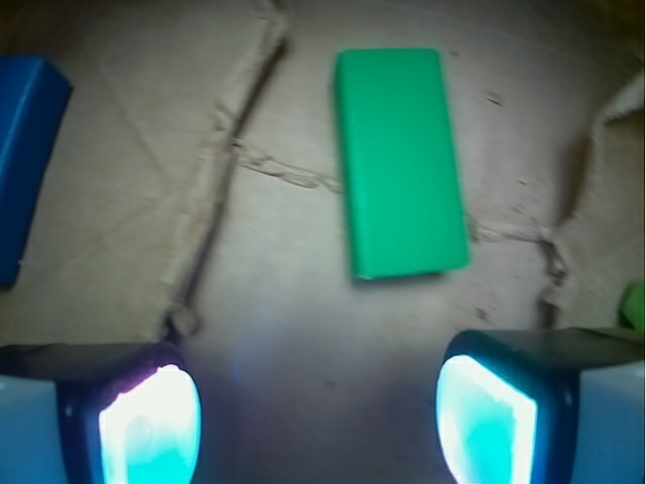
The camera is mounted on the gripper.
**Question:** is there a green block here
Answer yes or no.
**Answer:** Yes.

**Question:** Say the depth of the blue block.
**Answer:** About 0.084 m.

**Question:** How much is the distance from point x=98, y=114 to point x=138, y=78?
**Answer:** 0.016 m

